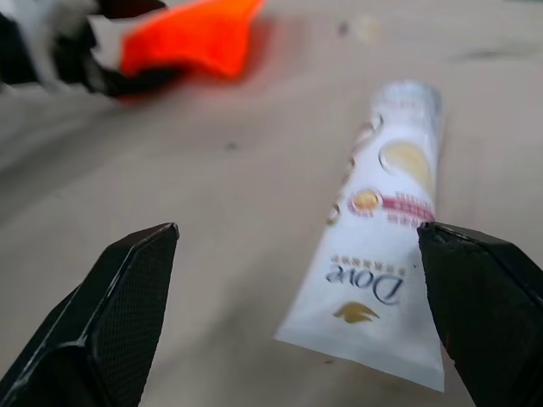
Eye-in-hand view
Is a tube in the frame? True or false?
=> true
